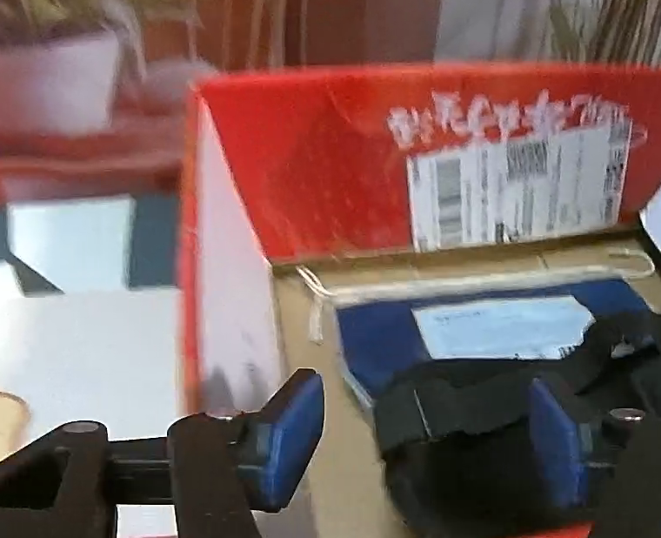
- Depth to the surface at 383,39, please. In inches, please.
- It's 18.6in away.
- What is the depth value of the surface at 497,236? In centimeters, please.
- Looks like 34.6cm.
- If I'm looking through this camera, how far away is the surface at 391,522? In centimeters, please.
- About 24.9cm.
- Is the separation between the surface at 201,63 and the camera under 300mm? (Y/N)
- N.
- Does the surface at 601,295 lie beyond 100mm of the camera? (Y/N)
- Y.
